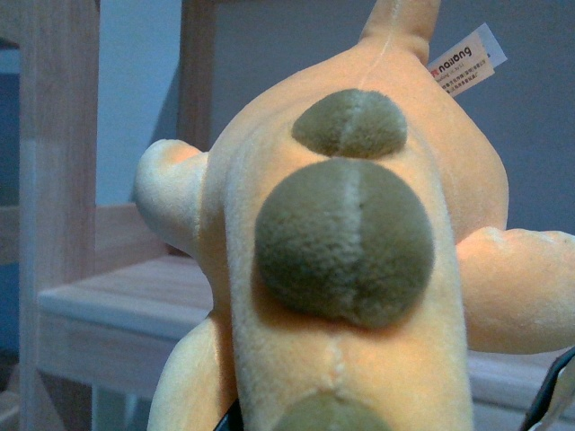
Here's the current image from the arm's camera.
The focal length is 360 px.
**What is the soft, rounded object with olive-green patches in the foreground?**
A plush toy

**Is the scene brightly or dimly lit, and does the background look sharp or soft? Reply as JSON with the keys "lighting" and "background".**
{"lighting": "dim", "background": "soft"}

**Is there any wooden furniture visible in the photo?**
Yes, there is

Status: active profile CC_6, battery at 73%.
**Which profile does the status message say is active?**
The active profile is CC_6.

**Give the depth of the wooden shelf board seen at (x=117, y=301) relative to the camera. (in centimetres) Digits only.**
30.4

